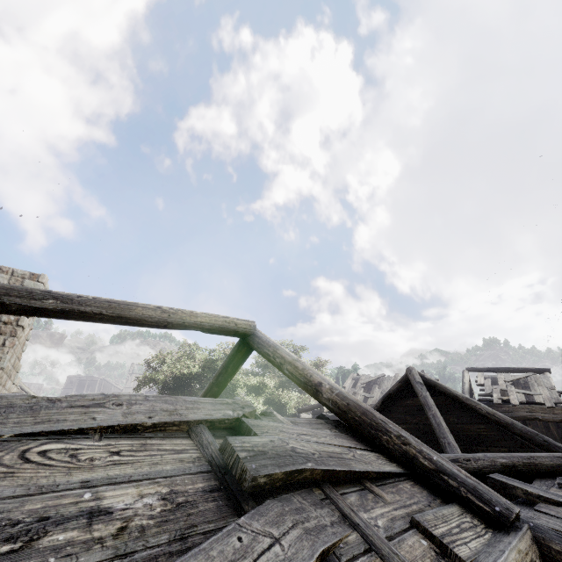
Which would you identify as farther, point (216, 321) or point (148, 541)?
point (216, 321)

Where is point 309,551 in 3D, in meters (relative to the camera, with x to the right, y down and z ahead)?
(0.17, 1.59, 1.65)

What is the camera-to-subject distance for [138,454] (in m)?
2.05

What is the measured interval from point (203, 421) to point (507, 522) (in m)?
3.18

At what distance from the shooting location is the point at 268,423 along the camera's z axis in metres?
3.08

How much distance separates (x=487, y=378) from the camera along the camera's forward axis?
2031 cm

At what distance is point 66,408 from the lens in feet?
6.98

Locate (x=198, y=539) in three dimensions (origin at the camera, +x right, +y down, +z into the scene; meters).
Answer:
(-0.47, 1.47, 1.60)

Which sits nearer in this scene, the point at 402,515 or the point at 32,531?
the point at 32,531

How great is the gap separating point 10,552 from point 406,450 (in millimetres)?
3807

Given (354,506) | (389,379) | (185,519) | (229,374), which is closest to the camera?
(185,519)

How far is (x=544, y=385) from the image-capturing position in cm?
1786

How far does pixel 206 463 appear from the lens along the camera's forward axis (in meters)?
2.23

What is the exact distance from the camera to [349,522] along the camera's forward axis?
7.15 ft

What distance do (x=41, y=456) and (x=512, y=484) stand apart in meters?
5.54

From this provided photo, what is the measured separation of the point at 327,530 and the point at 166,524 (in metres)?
1.08

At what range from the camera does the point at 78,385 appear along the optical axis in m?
64.8

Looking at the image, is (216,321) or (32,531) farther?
(216,321)

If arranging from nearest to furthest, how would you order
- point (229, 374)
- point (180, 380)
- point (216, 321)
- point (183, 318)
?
point (183, 318)
point (216, 321)
point (229, 374)
point (180, 380)

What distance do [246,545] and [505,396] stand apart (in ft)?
73.2

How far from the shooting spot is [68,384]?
63.2m

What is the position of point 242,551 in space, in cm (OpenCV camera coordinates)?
(-20, 140, 145)

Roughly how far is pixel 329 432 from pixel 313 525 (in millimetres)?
2017
